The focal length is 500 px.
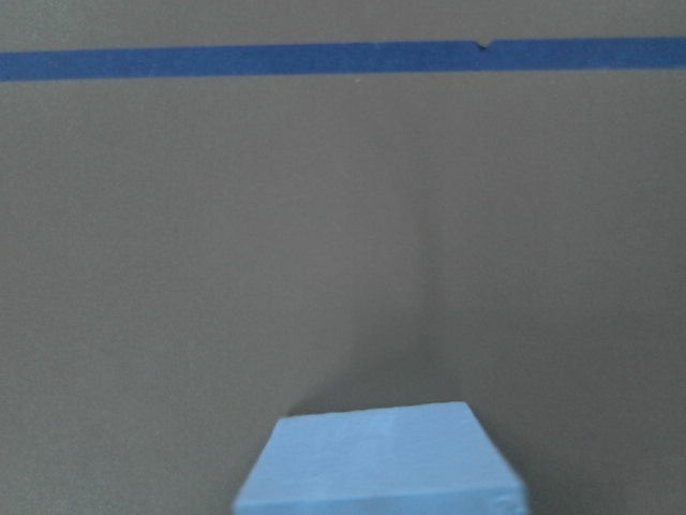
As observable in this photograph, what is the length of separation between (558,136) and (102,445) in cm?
18.7

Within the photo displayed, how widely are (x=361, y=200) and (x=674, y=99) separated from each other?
0.105 m

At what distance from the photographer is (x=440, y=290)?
0.540ft

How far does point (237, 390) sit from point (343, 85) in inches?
4.29

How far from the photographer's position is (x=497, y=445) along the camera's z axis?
0.164 metres

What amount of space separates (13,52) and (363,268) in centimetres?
14.5

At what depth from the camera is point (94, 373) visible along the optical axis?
0.569ft

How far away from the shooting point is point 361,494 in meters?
0.106

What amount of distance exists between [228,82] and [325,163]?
0.141 ft

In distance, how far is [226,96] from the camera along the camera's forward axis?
16.8cm

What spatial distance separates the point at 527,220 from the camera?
162 millimetres

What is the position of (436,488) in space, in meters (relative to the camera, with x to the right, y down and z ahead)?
(0.020, 0.048, 0.105)

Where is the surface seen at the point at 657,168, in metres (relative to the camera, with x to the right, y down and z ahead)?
(0.101, -0.029, 0.159)

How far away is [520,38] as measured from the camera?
0.529 ft

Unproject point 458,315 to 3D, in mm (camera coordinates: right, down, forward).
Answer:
(38, 19, 164)

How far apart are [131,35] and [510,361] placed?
16.9cm

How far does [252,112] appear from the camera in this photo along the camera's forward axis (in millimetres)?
168

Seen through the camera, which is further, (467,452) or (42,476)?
(42,476)

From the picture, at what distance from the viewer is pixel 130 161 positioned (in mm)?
171

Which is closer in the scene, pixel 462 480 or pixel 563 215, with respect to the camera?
pixel 462 480

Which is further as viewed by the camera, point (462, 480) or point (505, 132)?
point (505, 132)
